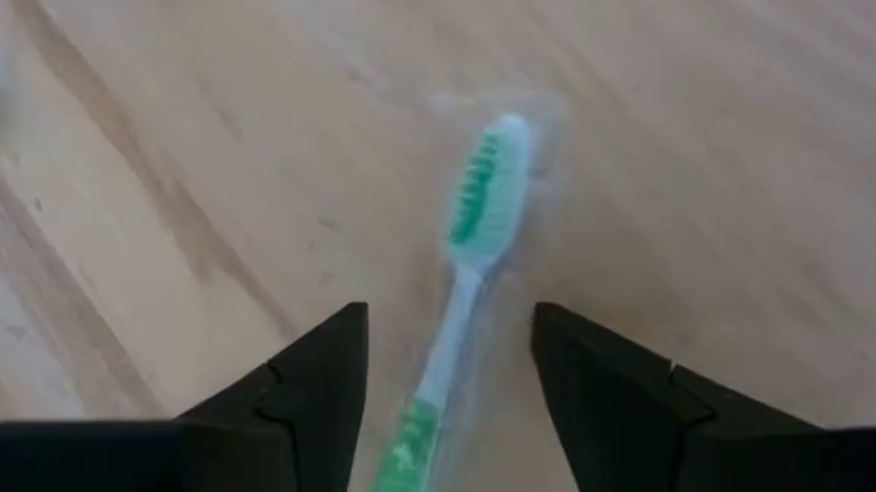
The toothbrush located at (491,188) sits 3.0 cm from the gripper's fingertips.
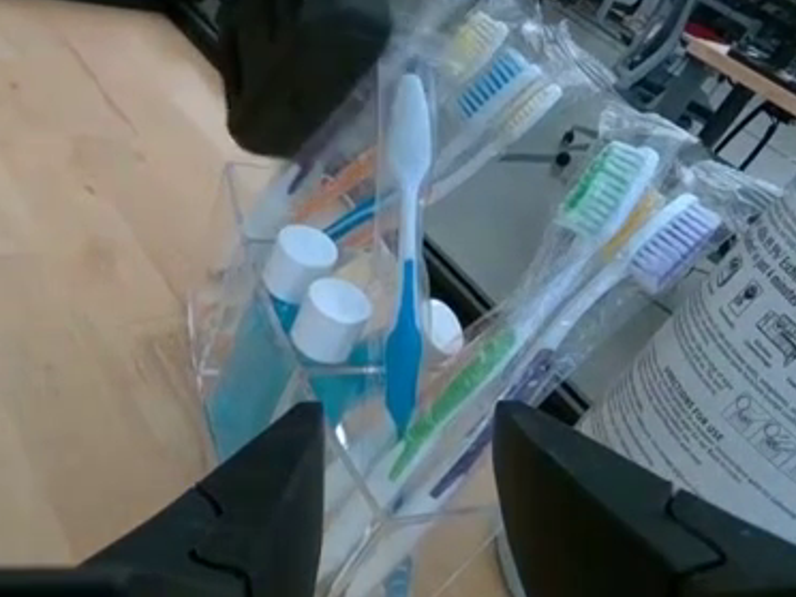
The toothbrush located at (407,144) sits 11.3 cm from the gripper's fingertips.
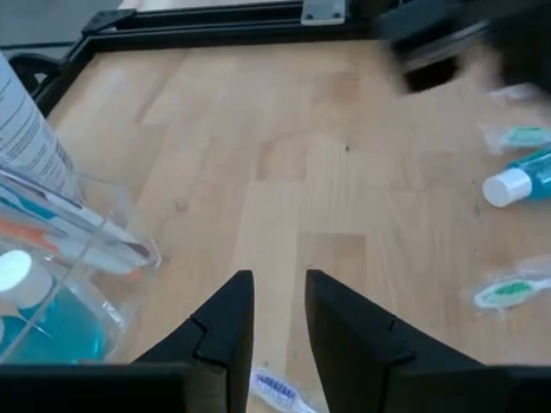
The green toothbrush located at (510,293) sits 18.8 cm from the gripper's fingertips.
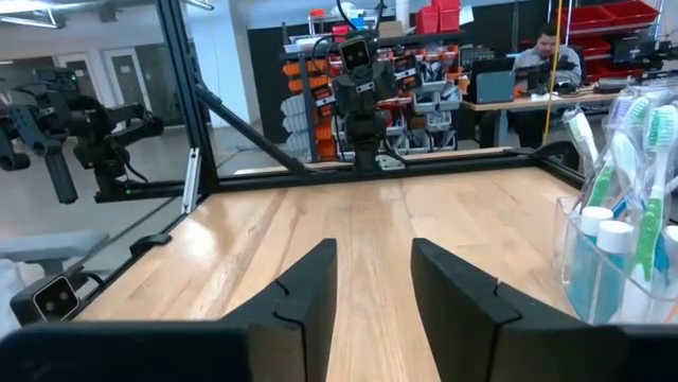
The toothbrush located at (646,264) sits 26.2 cm from the gripper's fingertips.
